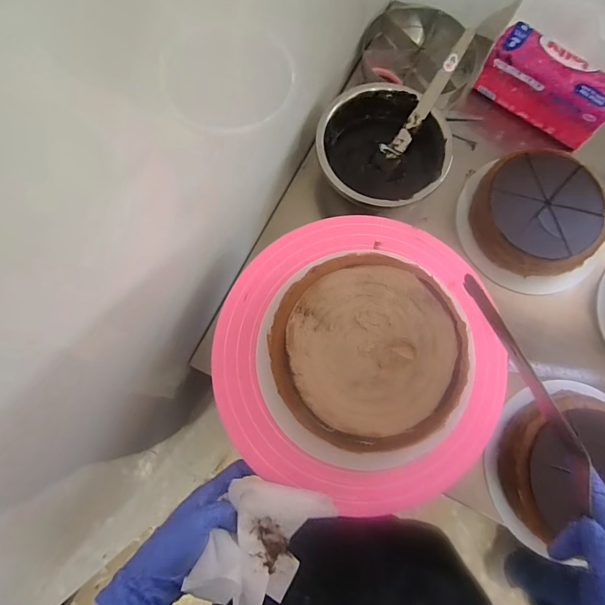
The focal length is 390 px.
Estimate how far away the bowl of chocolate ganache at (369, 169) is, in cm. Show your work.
Edges: (314, 145), (452, 145)
True size ≈ 19.0 cm
Size in the image = 452 - 314 = 138 px
Distance from the camera = focal length · true size / size in the image = 390 · 19.0 / 138 = 53.7 cm
